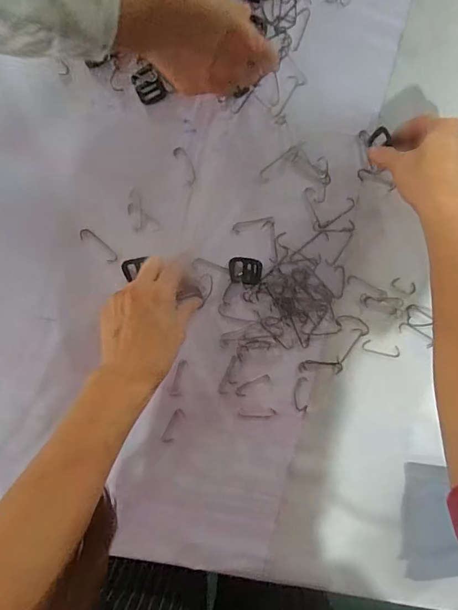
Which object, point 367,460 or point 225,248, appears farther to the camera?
point 367,460

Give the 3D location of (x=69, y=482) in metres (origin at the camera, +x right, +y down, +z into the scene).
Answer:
(-0.109, 0.122, 0.295)

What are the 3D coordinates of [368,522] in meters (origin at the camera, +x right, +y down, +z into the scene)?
(0.156, 0.244, 0.481)

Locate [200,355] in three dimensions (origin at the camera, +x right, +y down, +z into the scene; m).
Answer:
(-0.029, 0.052, 0.443)

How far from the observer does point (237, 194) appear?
42.0 centimetres

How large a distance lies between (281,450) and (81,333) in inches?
9.62

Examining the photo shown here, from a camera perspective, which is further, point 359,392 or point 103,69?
point 359,392

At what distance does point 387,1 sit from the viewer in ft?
1.31

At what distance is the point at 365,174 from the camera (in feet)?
1.39

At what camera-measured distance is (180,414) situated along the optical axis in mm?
454

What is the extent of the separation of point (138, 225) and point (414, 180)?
251 mm

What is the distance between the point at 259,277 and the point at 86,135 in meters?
0.21

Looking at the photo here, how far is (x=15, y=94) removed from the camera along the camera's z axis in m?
0.40

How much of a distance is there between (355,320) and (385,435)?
0.14m

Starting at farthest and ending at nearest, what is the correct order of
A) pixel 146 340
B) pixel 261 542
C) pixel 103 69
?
pixel 261 542 > pixel 103 69 > pixel 146 340

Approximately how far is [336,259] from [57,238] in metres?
0.28

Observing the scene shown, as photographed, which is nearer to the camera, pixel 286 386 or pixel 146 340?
pixel 146 340

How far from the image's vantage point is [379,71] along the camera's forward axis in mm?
411

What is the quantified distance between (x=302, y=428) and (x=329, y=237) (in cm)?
20.5

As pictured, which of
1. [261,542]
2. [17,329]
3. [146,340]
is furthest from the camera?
[261,542]

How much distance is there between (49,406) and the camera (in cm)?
44.5

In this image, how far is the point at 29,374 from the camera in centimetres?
44.1

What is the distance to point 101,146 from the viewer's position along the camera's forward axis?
410 millimetres
